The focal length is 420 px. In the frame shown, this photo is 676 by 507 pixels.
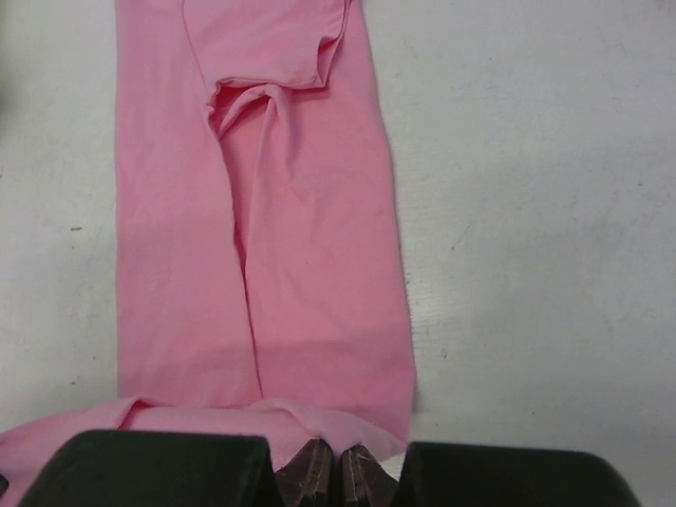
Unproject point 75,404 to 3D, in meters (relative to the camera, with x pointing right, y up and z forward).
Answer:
(-0.202, -0.118, 0.320)

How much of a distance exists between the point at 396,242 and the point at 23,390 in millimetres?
323

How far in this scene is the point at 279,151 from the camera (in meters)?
0.28

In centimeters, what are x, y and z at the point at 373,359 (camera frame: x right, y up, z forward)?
(2.3, -6.7, 25.9)

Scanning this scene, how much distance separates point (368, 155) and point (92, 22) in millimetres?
256

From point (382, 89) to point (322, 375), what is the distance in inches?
7.39

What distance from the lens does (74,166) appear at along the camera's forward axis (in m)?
0.33

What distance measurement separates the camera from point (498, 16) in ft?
0.82

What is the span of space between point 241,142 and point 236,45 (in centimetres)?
7.0

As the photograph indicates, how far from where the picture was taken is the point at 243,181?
0.29 m

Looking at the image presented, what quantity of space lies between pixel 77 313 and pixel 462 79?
32.7cm

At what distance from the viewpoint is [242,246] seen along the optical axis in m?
0.29

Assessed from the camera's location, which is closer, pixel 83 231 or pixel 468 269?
pixel 468 269

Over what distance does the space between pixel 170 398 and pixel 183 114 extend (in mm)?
203

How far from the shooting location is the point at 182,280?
0.30 meters

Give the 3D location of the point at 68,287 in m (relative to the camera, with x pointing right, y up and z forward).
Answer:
(-0.212, -0.028, 0.326)

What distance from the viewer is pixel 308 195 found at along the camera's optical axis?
10.85 inches

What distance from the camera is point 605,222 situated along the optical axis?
0.758ft

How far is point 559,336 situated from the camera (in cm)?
23.5

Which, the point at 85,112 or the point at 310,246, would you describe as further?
the point at 85,112
